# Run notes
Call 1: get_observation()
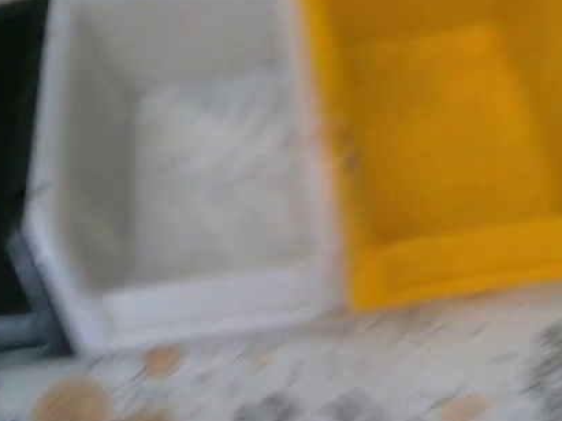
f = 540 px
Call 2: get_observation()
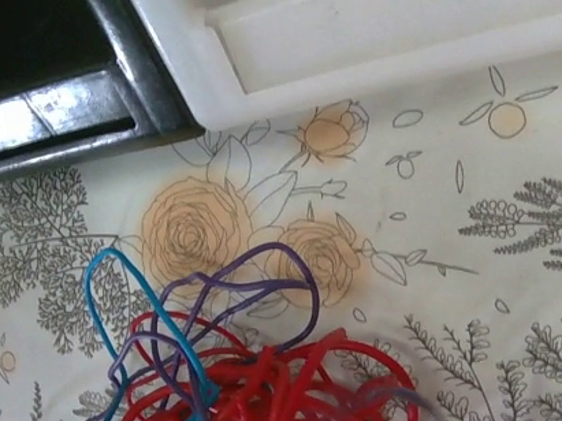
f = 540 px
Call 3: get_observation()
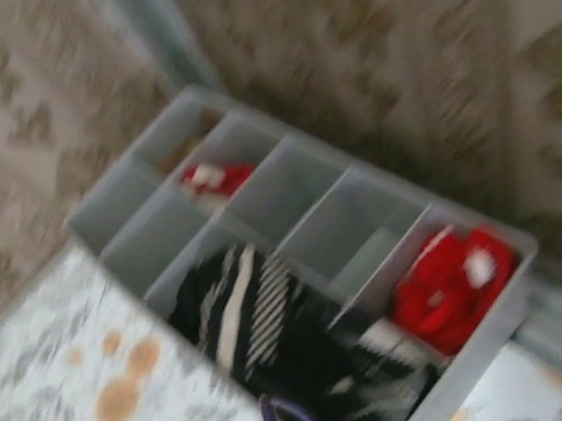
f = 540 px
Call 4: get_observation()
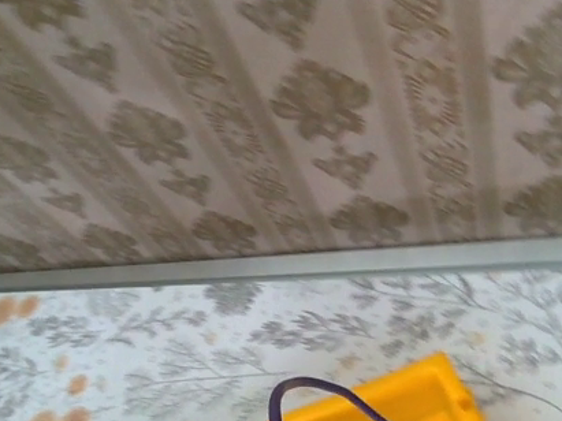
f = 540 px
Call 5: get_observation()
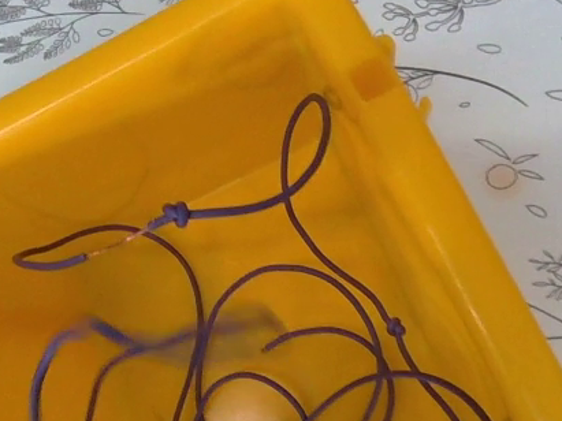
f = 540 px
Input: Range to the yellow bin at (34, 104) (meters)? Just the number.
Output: 0.110
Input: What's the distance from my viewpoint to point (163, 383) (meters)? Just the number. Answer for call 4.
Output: 0.467
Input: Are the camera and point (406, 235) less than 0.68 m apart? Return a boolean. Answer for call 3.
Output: true
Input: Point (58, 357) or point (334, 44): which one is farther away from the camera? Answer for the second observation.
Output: point (58, 357)
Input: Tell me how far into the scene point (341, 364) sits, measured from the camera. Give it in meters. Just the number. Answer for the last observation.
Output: 0.156
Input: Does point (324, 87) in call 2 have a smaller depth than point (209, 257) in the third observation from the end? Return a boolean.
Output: true
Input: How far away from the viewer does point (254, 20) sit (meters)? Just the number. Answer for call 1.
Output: 0.298
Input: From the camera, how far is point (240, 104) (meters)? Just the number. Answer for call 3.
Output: 0.563
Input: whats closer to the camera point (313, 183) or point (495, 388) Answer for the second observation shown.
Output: point (495, 388)
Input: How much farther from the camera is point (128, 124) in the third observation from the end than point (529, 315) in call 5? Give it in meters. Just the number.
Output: 0.477
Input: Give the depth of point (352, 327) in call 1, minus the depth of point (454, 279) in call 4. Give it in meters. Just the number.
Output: -0.176
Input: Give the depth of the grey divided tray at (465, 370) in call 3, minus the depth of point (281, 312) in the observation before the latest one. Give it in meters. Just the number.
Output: -0.188
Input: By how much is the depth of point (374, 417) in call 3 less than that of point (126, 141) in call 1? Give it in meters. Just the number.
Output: 0.051
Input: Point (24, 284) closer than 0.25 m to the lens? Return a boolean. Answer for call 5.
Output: true
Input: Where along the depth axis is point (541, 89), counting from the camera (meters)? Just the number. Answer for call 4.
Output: 0.327
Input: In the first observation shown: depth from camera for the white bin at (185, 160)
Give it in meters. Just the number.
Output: 0.307
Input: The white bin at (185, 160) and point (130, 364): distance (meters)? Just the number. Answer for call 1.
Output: 0.117
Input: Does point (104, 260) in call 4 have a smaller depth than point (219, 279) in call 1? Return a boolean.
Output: false
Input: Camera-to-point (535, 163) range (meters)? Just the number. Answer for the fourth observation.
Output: 0.376
